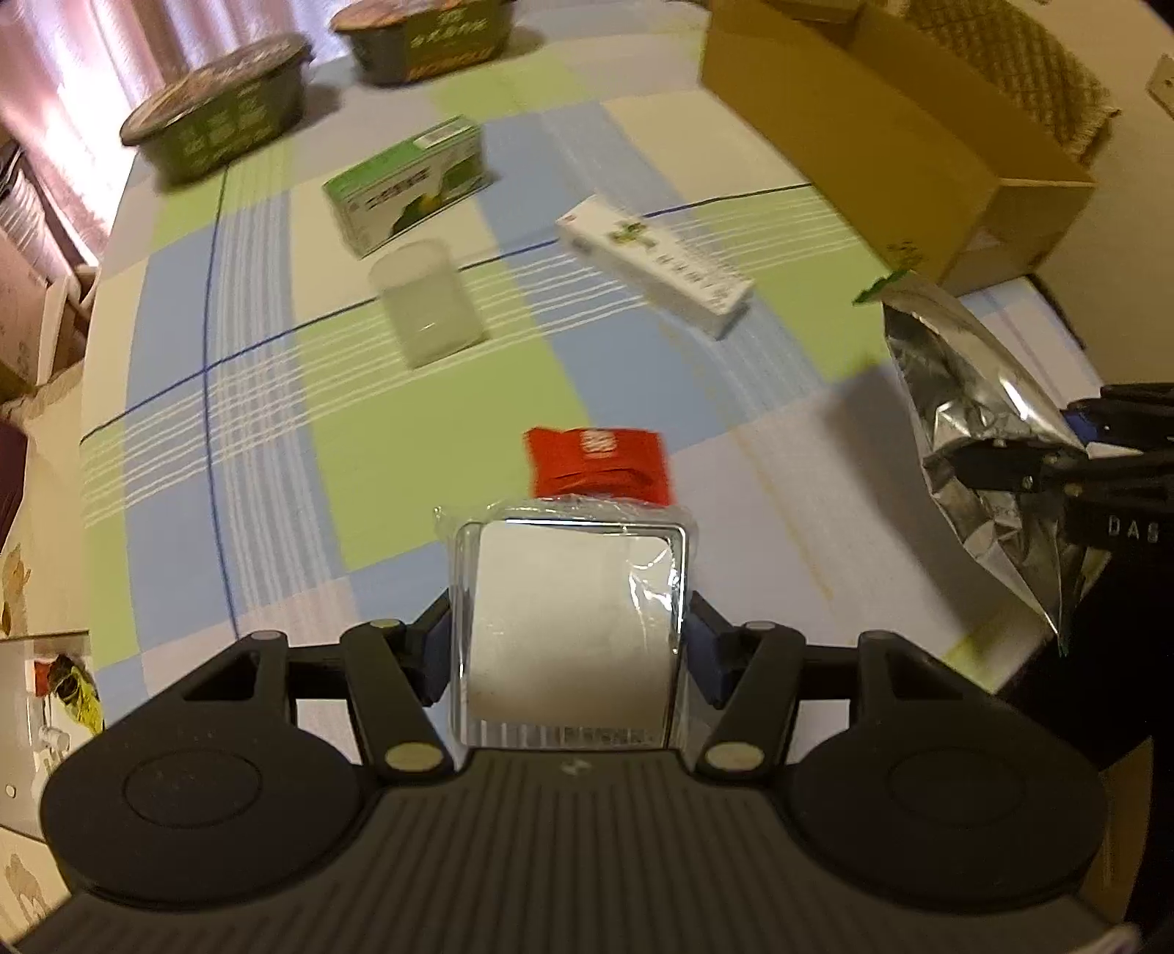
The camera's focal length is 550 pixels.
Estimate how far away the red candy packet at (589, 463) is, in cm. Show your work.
Actual span ≈ 7.1 cm
Endpoints: (529, 459), (668, 469)
Span in pixels = √((668 - 529)² + (469 - 459)²) = 139 px
Distance from the camera = focal length × actual span / span in pixels = 550 × 7.1 / 139 = 28.1 cm
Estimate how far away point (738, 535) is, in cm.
27.0
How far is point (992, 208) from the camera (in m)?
0.243
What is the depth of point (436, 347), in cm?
31.4
